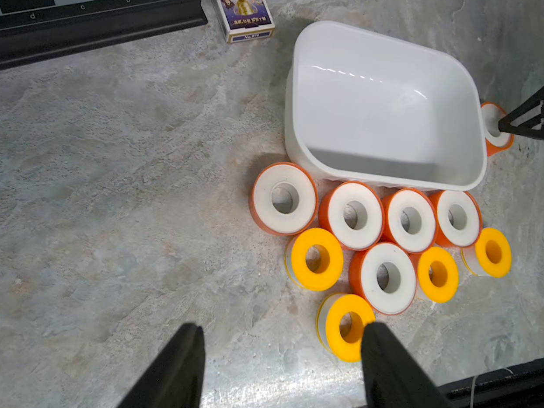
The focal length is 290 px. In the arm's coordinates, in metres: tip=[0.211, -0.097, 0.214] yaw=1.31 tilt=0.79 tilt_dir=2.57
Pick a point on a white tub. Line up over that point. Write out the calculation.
White tub: at (383, 104)
Where the gripper would land: (219, 281)
Error right in the image ≈ 0.206 m
Error up in the image ≈ 0.206 m
Image right, in the arm's axes = (cos(yaw), sin(yaw)) = (cos(1.31), sin(1.31)) = (0.258, 0.966)
Image up, in the arm's axes = (-sin(yaw), cos(yaw)) = (-0.966, 0.258)
Move = error right · image right + error up · image up = 0.206 · (0.258, 0.966) + 0.206 · (-0.966, 0.258) = (-0.146, 0.252) m
Target = tip + move = (0.211, -0.097) + (-0.146, 0.252) = (0.065, 0.155) m
Distance to move = √((-0.146)² + 0.252²) = 0.291 m
Lined up before moving (within 0.02 m)? 0.291 ≥ 0.02, so no
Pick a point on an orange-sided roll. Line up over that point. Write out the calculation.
Orange-sided roll: at (456, 208)
Where the gripper would land: (219, 281)
Error right in the image ≈ 0.291 m
Error up in the image ≈ 0.076 m
Image right, in the arm's axes = (cos(yaw), sin(yaw)) = (cos(1.31), sin(1.31)) = (0.258, 0.966)
Image up, in the arm's axes = (-sin(yaw), cos(yaw)) = (-0.966, 0.258)
Move = error right · image right + error up · image up = 0.291 · (0.258, 0.966) + 0.076 · (-0.966, 0.258) = (0.002, 0.301) m
Target = tip + move = (0.211, -0.097) + (0.002, 0.301) = (0.213, 0.204) m
Distance to move = √(0.002² + 0.301²) = 0.301 m
Lined up before moving (within 0.02 m)? 0.301 ≥ 0.02, so no
